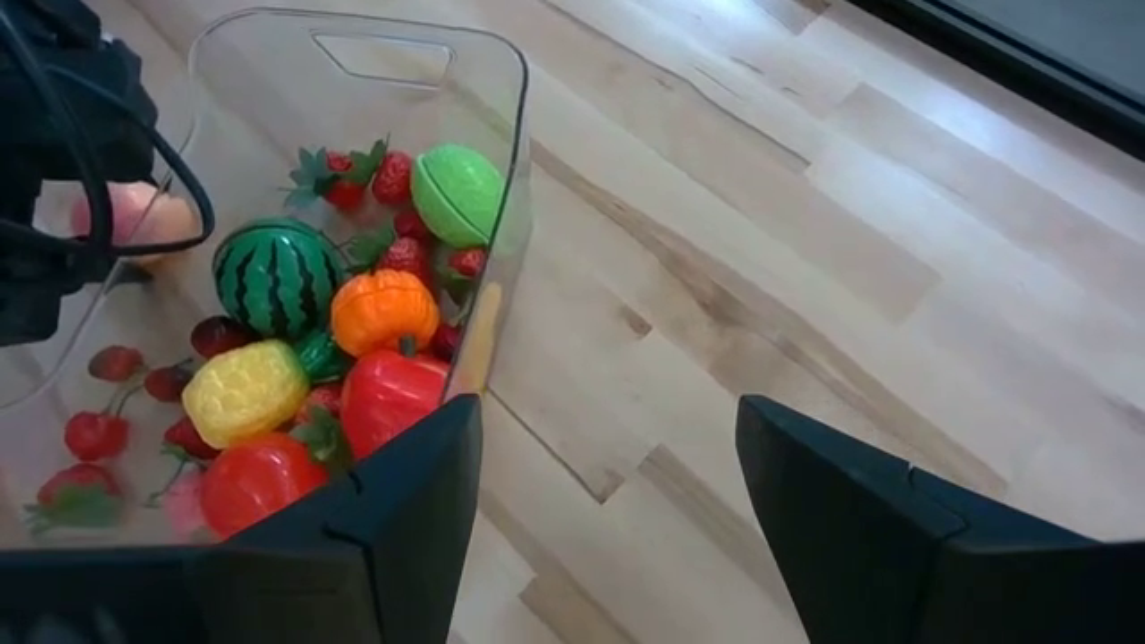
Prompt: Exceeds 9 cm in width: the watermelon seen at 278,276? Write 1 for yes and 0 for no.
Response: 0

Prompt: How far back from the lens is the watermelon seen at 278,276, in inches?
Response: 11.1 in.

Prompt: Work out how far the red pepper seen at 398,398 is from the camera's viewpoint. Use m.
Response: 0.255 m.

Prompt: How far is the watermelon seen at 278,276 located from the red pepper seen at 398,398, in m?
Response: 0.090 m.

